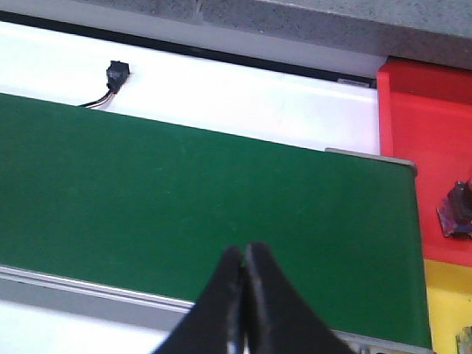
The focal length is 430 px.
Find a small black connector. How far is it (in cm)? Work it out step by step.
Position in the image: (118, 72)
Opposite edges: (109, 89), (122, 62)
Apparent size = √((122 − 109)² + (89 − 62)²) = 30 px
Actual size ≈ 3.6 cm
Distance from the camera = focal length × actual size ÷ apparent size = 430 × 3.6 ÷ 30 = 51.6 cm
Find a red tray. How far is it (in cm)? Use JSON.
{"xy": [447, 118], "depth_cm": 50.5}
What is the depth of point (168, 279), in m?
0.289
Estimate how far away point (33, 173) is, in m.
0.331
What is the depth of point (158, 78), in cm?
51.0
